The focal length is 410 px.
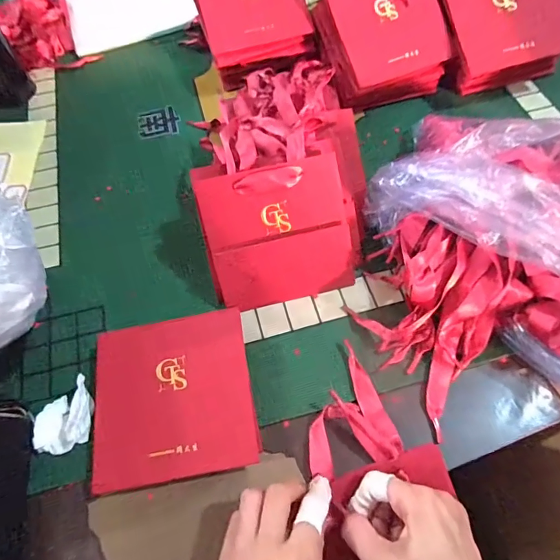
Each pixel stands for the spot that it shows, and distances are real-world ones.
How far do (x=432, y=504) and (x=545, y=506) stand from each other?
9.31 inches

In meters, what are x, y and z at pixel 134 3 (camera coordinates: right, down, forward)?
(-0.242, -0.461, 0.689)

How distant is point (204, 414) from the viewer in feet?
1.21

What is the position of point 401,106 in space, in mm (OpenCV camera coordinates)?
(169, -241, 574)

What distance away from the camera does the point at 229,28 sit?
1.838 feet

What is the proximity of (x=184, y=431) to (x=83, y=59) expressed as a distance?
1.914ft

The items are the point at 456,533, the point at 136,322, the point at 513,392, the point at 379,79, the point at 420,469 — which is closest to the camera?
the point at 456,533

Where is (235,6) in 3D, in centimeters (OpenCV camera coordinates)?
(-6.1, -37.1, 56.0)

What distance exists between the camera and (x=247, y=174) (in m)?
0.40

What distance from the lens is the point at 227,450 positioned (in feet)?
1.16

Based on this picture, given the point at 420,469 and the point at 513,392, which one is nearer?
the point at 420,469

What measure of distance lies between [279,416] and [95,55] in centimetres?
60.3

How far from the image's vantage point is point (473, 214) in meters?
0.37

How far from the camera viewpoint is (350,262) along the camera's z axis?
0.43m

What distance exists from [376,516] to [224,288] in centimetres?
24.1

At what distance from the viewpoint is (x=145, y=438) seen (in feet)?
1.17

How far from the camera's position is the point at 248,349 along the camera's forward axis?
41.5 cm

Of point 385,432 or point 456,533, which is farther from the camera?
point 385,432

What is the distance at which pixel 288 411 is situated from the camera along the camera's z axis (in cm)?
39.1

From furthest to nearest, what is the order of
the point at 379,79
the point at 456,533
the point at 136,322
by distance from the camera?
the point at 379,79, the point at 136,322, the point at 456,533

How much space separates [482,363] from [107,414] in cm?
35.2

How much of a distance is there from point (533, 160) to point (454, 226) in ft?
0.31
